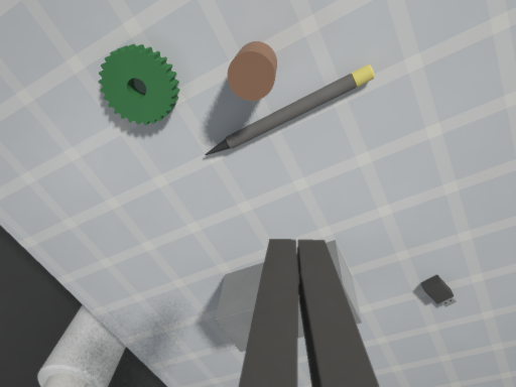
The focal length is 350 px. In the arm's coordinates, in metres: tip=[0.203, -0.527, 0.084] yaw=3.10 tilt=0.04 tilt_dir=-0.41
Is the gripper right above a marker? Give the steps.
Marker: at (296, 109)
Spot straight below the gripper: (292, 99)
Offset right in the picture ≈ 0.003 m
Offset up in the picture ≈ -0.004 m
Picture right, in the arm's axes = (cos(yaw), sin(yaw)) = (cos(3.10), sin(3.10)) = (-0.999, 0.042)
Picture up, in the arm's axes = (-sin(yaw), cos(yaw)) = (-0.042, -0.999)
Move = offset right · picture right + offset up · picture up = 0.003 · (-0.999, 0.042) + (-0.004) · (-0.042, -0.999) = (-0.003, 0.004) m
Target = tip + move = (0.203, -0.527) + (-0.003, 0.004) = (0.200, -0.523) m
Length of the move = √((-0.003)² + 0.004²) = 0.005 m
Lined up (within 0.02 m)? 0.005 < 0.02, so yes
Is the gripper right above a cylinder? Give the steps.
Cylinder: at (253, 71)
Spot straight below the gripper: (292, 99)
Offset right in the picture ≈ -0.026 m
Offset up in the picture ≈ 0.030 m
Picture right, in the arm's axes = (cos(yaw), sin(yaw)) = (cos(3.10), sin(3.10)) = (-0.999, 0.042)
Picture up, in the arm's axes = (-sin(yaw), cos(yaw)) = (-0.042, -0.999)
Move = offset right · picture right + offset up · picture up = -0.026 · (-0.999, 0.042) + 0.030 · (-0.042, -0.999) = (0.025, -0.031) m
Target = tip + move = (0.203, -0.527) + (0.025, -0.031) = (0.228, -0.558) m
Length of the move = √(0.025² + (-0.031)²) = 0.040 m
Lined up (within 0.02 m)? 0.040 ≥ 0.02, so no
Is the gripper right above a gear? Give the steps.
Gear: at (126, 90)
Spot straight below the gripper: (292, 99)
Offset right in the picture ≈ -0.125 m
Offset up in the picture ≈ 0.010 m
Picture right, in the arm's axes = (cos(yaw), sin(yaw)) = (cos(3.10), sin(3.10)) = (-0.999, 0.042)
Picture up, in the arm's axes = (-sin(yaw), cos(yaw)) = (-0.042, -0.999)
Move = offset right · picture right + offset up · picture up = -0.125 · (-0.999, 0.042) + 0.010 · (-0.042, -0.999) = (0.124, -0.015) m
Target = tip + move = (0.203, -0.527) + (0.124, -0.015) = (0.327, -0.542) m
Length of the move = √(0.124² + (-0.015)²) = 0.125 m
Lined up (within 0.02 m)? 0.125 ≥ 0.02, so no
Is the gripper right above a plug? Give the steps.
Plug: at (438, 290)
Spot straight below the gripper: (292, 99)
Offset right in the picture ≈ 0.152 m
Offset up in the picture ≈ -0.182 m
Picture right, in the arm's axes = (cos(yaw), sin(yaw)) = (cos(3.10), sin(3.10)) = (-0.999, 0.042)
Picture up, in the arm's axes = (-sin(yaw), cos(yaw)) = (-0.042, -0.999)
Move = offset right · picture right + offset up · picture up = 0.152 · (-0.999, 0.042) + (-0.182) · (-0.042, -0.999) = (-0.144, 0.188) m
Target = tip + move = (0.203, -0.527) + (-0.144, 0.188) = (0.059, -0.339) m
Length of the move = √((-0.144)² + 0.188²) = 0.237 m
Lined up (within 0.02 m)? 0.237 ≥ 0.02, so no
